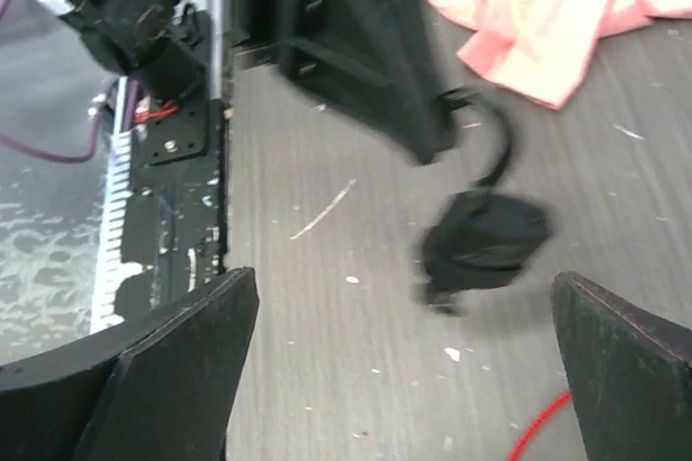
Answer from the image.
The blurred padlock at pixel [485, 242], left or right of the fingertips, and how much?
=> 38mm right
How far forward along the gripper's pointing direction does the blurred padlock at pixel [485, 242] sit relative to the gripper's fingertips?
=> 66mm
